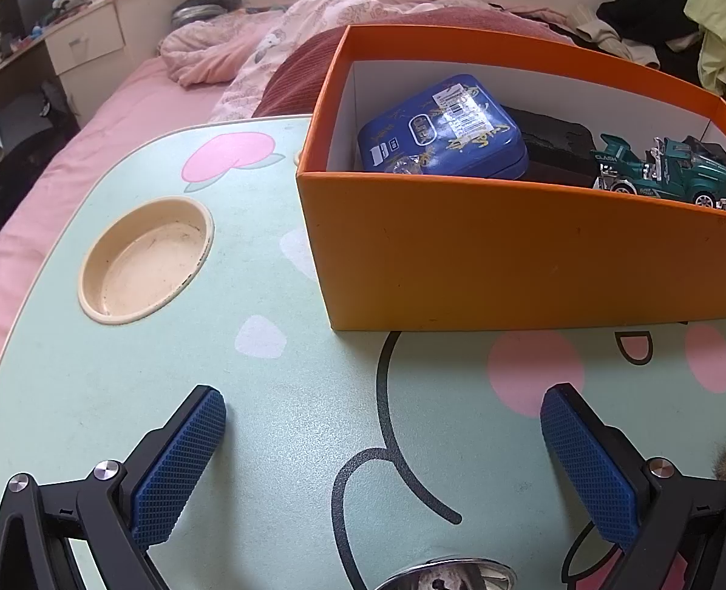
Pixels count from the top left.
Guess how far pixel (513, 90) is from the lens. Answer in a sentence. In camera coordinates, pixel (513, 90) has a depth of 15.9 cm.
Guess how far pixel (227, 92) is from the lens. Answer in a sentence. In camera coordinates, pixel (227, 92) has a depth of 54.4 cm.
Guess how far pixel (467, 278) is from the lens. Answer in a sentence. In camera coordinates, pixel (467, 278) has a depth of 10.1 cm.
Guess how far pixel (544, 541) is from the lens. Answer in a sentence. In camera coordinates, pixel (544, 541) has a depth of 8.4 cm.
Guess how far pixel (354, 542) is from the lens. Answer in a sentence. In camera coordinates, pixel (354, 542) has a depth of 9.0 cm.
Guess how far pixel (224, 272) is from the lens. Answer in a sentence. In camera coordinates, pixel (224, 272) has a depth of 15.0 cm.
What is the depth value of pixel (582, 90)? Answer in a sentence. The z-distance from the camera to pixel (582, 90) is 15.2 cm.
